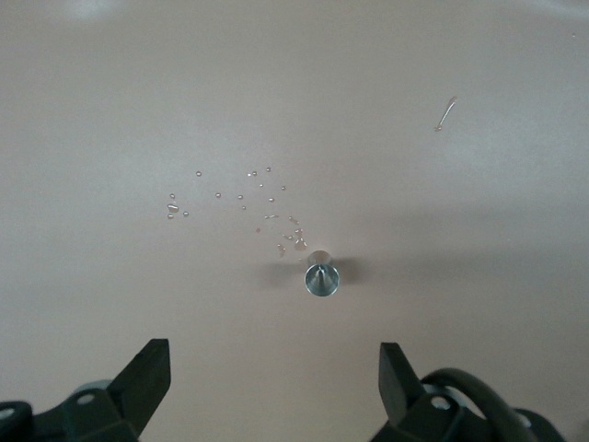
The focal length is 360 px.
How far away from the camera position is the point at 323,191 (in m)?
0.595

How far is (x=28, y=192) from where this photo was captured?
0.608m

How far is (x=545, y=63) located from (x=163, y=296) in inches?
29.06

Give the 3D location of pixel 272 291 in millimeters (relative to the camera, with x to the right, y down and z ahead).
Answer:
(-42, 114, 614)

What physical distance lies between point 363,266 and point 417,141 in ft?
0.737

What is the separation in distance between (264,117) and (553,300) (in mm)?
579

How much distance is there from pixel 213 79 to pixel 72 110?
0.805ft

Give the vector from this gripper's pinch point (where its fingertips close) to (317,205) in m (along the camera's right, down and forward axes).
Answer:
(0.045, -0.094, 0.433)

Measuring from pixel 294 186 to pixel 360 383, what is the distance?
0.364 meters

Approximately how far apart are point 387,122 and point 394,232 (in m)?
0.182

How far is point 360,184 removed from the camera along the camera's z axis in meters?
0.592

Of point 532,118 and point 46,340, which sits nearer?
point 532,118

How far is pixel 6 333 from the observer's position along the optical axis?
637 millimetres

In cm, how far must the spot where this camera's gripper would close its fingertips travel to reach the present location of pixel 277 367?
50.3

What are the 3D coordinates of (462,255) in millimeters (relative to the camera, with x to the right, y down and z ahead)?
(279, 52, 599)

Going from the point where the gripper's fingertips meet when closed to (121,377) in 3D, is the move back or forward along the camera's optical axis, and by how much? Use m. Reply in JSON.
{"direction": "back", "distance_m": 0.042}

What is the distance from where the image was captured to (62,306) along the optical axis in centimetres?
62.9

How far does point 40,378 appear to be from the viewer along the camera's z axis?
64.4 centimetres

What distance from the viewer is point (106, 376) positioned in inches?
25.21

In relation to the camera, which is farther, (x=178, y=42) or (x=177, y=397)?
(x=177, y=397)

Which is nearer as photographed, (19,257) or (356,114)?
(356,114)

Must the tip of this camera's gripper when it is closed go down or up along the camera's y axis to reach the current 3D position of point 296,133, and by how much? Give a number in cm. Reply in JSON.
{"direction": "up", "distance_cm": 21.3}

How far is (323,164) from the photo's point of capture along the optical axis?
590 millimetres

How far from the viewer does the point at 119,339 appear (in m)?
0.632

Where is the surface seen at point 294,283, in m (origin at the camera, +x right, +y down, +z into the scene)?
(-0.006, 0.100, 0.612)
